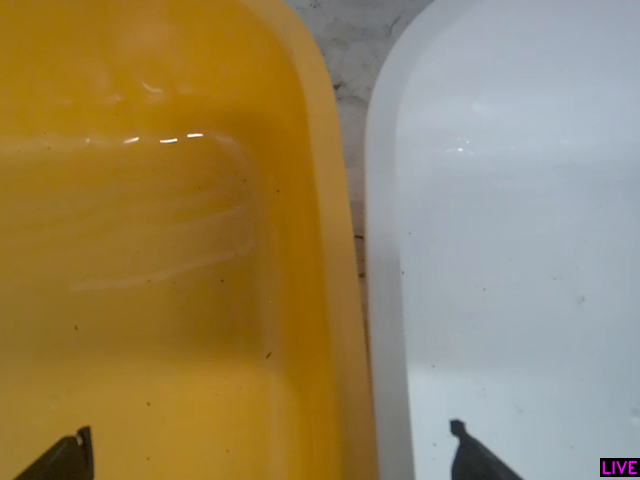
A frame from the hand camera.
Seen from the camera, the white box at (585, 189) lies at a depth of 16.3 cm.
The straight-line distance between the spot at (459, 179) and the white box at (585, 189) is 4.7 cm.
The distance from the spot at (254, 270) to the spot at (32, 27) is 10.8 cm.
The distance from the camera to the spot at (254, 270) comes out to 15.0 cm.
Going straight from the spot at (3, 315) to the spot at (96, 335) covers 3.9 cm.
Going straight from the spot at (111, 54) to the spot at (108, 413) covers 12.5 cm.
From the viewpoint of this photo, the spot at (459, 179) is 15.8 cm away.
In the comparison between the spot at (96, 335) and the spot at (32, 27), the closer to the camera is the spot at (32, 27).
